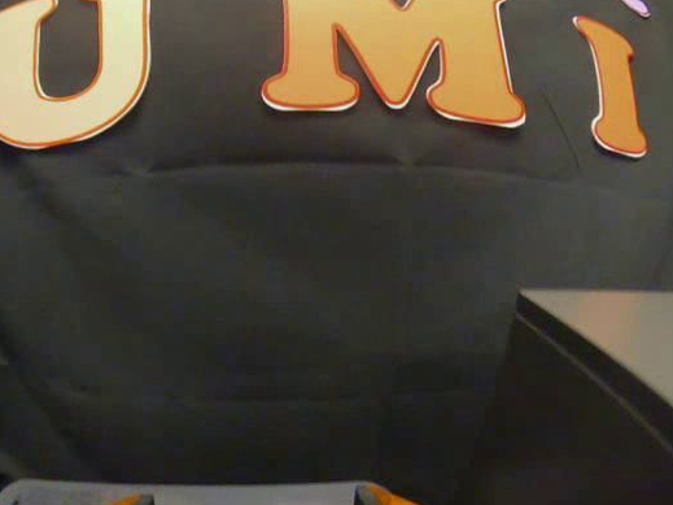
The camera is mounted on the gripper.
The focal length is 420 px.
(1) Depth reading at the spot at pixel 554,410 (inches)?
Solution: 8.3 inches
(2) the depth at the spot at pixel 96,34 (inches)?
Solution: 17.8 inches
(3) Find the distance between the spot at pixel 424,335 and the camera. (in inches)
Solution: 24.9 inches
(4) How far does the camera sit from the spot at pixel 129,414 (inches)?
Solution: 23.7 inches
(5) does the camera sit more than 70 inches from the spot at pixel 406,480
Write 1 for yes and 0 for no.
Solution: 0
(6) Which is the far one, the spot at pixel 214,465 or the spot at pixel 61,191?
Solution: the spot at pixel 214,465
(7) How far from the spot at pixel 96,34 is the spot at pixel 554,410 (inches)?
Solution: 26.9 inches
